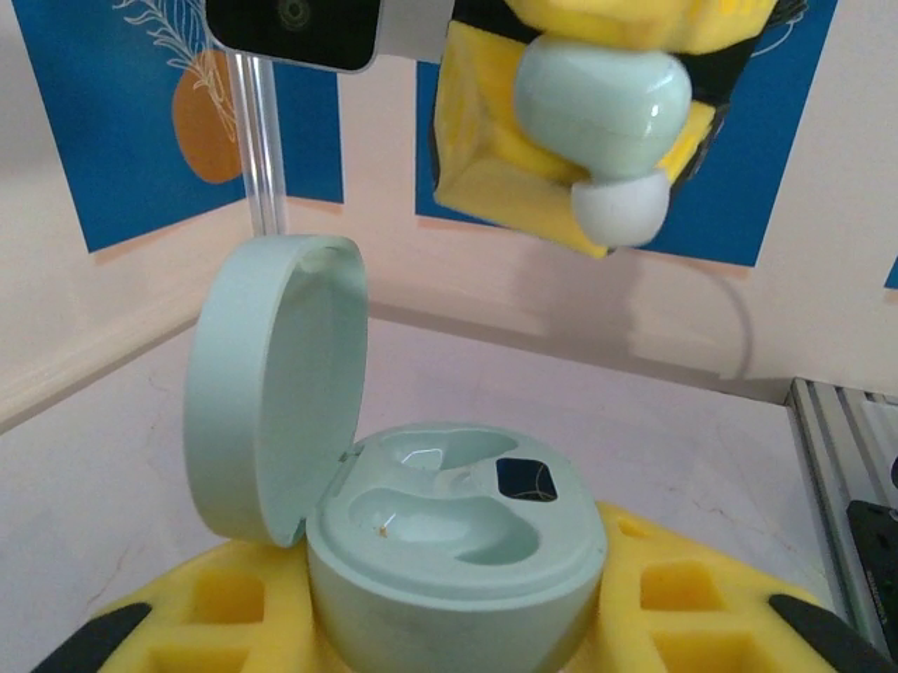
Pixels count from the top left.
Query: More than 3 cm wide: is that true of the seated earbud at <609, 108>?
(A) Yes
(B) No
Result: (B) No
